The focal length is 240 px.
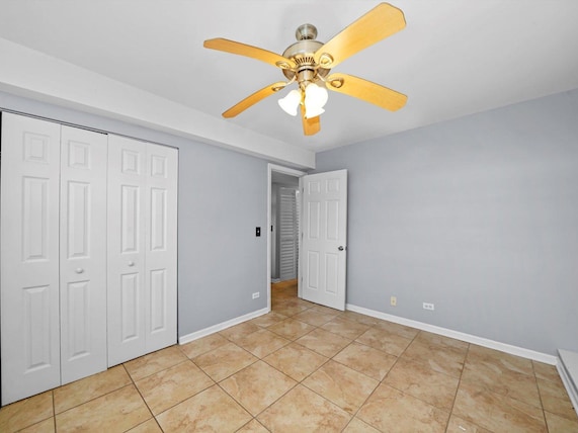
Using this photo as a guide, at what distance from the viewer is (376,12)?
82 centimetres

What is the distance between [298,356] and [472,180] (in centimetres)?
262

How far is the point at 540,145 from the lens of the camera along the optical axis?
7.54ft

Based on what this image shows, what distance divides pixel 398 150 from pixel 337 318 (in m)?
2.39

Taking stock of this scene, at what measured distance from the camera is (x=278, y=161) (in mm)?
3529

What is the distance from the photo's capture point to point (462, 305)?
2663 mm

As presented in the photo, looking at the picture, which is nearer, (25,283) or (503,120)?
(25,283)

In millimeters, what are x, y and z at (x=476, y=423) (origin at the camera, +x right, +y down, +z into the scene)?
(1223, 1358, 1572)

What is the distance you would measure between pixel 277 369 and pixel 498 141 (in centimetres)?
314

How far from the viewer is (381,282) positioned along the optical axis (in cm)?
325

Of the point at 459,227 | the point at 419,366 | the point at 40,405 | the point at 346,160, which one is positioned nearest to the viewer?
the point at 40,405

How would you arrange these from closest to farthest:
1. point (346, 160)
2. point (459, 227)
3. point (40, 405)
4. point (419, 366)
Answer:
point (40, 405), point (419, 366), point (459, 227), point (346, 160)

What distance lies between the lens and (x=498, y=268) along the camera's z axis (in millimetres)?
2469

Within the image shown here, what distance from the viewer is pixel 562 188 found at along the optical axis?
2.20m

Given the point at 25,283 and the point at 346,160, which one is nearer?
the point at 25,283

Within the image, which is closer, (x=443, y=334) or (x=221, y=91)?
(x=221, y=91)

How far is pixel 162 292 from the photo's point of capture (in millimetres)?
2373

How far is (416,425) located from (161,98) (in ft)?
10.8

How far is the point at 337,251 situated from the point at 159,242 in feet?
7.75

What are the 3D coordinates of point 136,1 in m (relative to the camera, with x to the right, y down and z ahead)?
(-0.81, -1.14, 1.23)

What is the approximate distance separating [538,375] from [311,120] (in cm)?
285

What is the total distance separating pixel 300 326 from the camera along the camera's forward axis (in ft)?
9.71

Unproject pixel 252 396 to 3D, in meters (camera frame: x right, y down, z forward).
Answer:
(-0.28, 1.36, 1.77)
